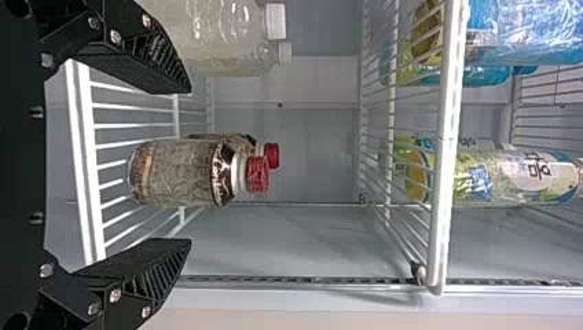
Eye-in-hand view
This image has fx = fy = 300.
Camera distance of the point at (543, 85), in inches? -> Looks like 19.8 in.
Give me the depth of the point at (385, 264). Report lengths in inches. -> Close to 12.9 in.
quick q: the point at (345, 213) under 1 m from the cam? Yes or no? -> yes
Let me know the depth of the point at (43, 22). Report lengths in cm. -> Approximately 9.9 cm.
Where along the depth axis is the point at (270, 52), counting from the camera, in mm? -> Close to 376 mm.
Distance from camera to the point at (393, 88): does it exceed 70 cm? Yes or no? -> no
